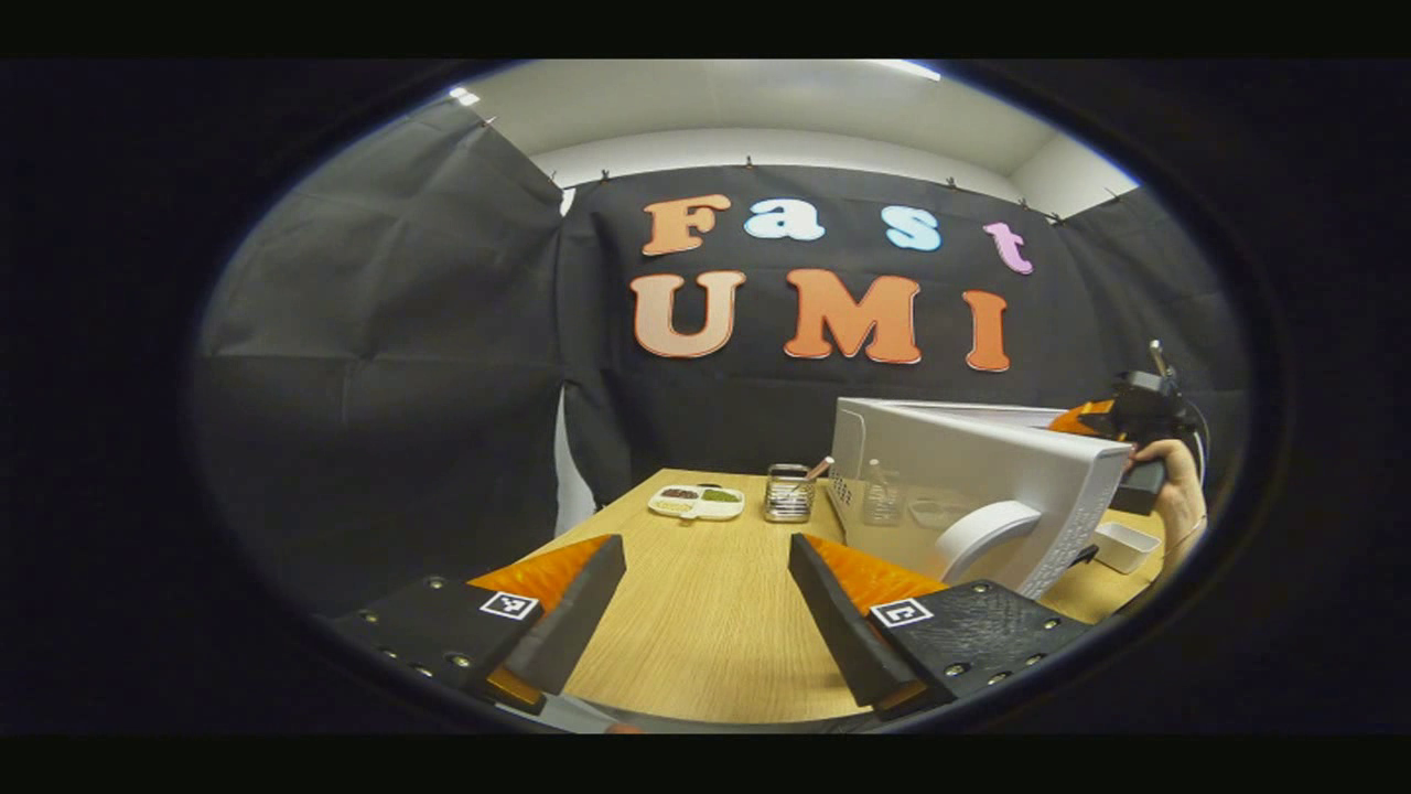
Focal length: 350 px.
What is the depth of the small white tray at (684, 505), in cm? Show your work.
Actual size: about 17.0 cm
Edges: (648, 502), (743, 502)
Size in the image = 743 - 648 = 95 px
Distance = focal length * actual size / size in the image = 350 * 17.0 / 95 = 62.6 cm
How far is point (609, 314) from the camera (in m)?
1.069
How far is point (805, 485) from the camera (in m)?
0.552
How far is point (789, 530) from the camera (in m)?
0.505
